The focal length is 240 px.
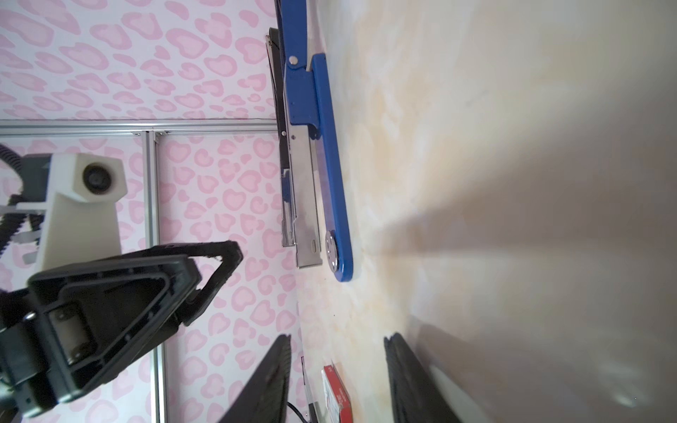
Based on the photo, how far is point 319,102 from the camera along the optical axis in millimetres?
166

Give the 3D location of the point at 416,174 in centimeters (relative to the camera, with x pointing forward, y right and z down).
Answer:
(8.0, 2.7, -1.2)

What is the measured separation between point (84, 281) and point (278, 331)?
2.326ft

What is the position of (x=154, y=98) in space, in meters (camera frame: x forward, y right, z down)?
(0.642, -0.493, -0.287)

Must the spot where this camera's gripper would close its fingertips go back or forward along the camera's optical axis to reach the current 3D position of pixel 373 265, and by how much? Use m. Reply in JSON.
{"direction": "forward", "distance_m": 0.030}

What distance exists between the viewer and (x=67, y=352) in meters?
0.12

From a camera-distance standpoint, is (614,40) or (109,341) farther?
(109,341)

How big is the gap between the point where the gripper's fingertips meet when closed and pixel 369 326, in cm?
5.1

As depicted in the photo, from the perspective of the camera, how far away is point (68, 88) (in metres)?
0.57

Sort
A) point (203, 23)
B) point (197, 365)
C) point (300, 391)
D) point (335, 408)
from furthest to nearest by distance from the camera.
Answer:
point (300, 391) → point (197, 365) → point (203, 23) → point (335, 408)

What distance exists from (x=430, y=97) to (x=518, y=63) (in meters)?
0.03

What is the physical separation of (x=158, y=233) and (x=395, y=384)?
81.6 cm

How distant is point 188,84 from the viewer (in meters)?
0.61

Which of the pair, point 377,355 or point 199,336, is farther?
point 199,336

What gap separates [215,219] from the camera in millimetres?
762

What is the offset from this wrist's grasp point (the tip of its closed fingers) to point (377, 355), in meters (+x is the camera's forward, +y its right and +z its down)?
(0.037, 0.023, 0.024)

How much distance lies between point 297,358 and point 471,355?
2.686 feet

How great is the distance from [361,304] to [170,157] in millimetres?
842

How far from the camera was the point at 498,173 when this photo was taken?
0.170ft

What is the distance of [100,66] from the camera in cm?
52.8

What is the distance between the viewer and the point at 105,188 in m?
0.17

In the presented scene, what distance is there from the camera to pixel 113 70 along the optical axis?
0.54 metres

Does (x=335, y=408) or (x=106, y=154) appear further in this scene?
(x=106, y=154)

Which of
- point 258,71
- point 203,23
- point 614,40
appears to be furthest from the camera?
point 258,71

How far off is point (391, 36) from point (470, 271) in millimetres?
80

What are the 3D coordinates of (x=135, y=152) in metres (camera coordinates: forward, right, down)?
(0.728, -0.618, -0.171)

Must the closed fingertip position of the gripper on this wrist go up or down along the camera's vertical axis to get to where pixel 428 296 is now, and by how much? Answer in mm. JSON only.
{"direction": "up", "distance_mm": 24}
